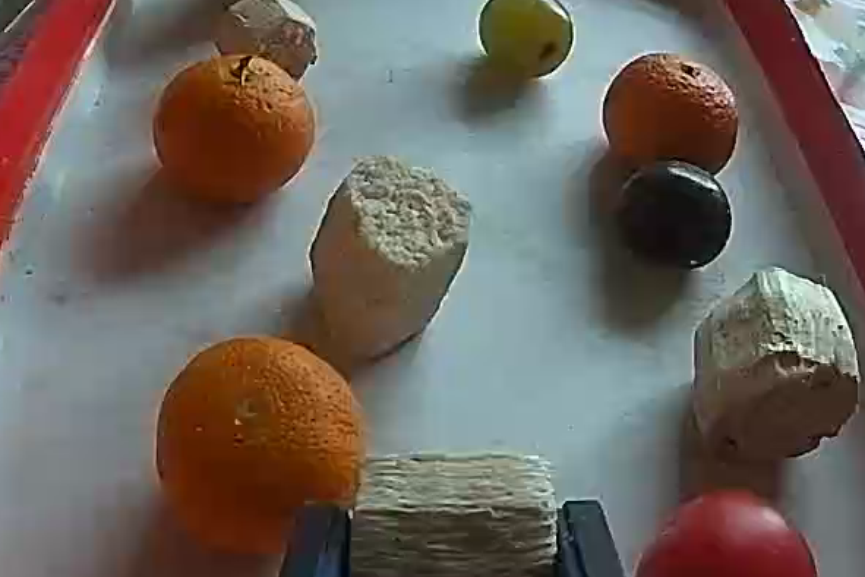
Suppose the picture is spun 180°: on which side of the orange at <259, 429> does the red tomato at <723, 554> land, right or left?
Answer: left
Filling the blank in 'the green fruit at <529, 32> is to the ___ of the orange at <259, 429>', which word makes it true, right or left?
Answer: right
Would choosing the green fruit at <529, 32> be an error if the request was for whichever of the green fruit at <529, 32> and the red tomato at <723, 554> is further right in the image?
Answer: yes
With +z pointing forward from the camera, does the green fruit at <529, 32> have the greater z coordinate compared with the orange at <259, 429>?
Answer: yes
